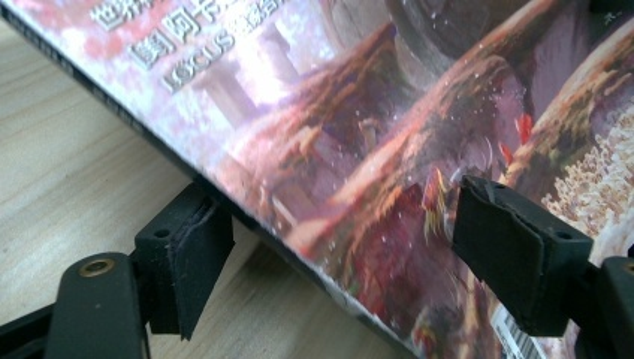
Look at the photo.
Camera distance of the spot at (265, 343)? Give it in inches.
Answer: 4.2 in
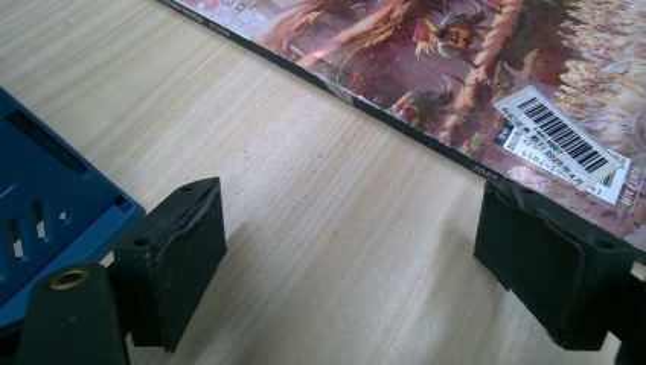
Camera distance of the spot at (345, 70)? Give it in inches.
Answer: 5.0 in
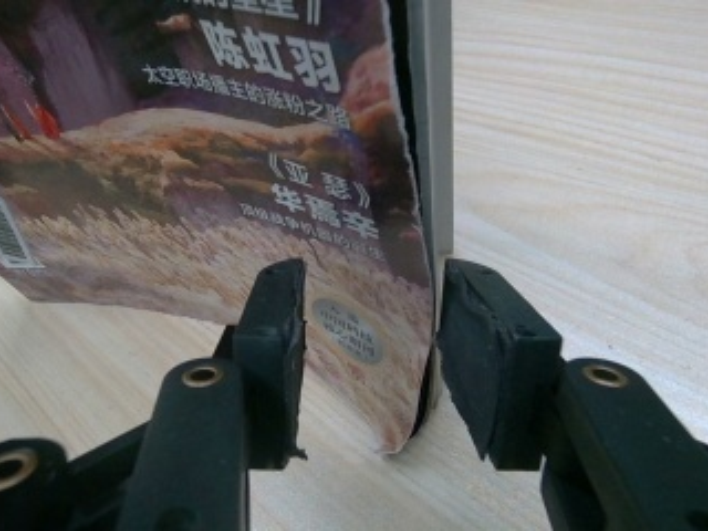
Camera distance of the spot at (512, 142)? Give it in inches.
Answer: 8.7 in
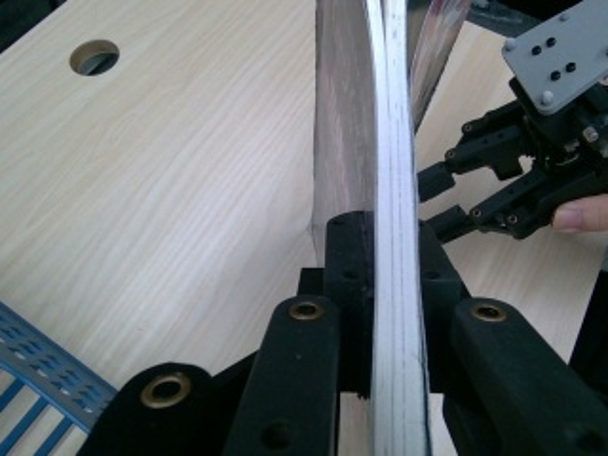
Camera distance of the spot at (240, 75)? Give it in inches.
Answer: 16.6 in
